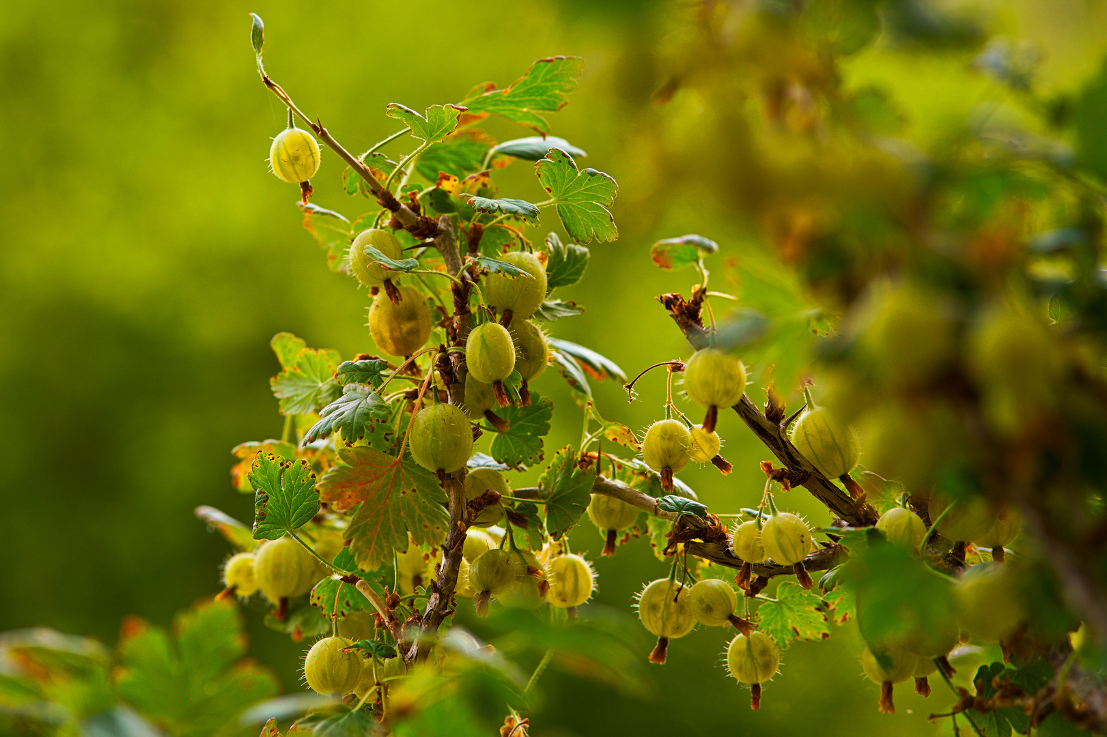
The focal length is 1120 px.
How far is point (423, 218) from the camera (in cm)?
32.8
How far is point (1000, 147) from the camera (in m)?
0.190
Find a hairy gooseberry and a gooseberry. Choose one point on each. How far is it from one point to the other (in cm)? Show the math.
Hairy gooseberry: at (664, 614), depth ≈ 33.2 cm
Gooseberry: at (399, 322), depth ≈ 32.7 cm
Gap across the image ≈ 11.6 cm
Depth gap = 33.2 − 32.7 = 0.5 cm
Distance = √(gap across the image² + depth gap²) = √(11.6² + 0.5²) = 11.6 cm
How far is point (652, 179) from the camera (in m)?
0.187
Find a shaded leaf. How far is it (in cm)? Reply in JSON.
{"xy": [579, 197], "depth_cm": 34.5}
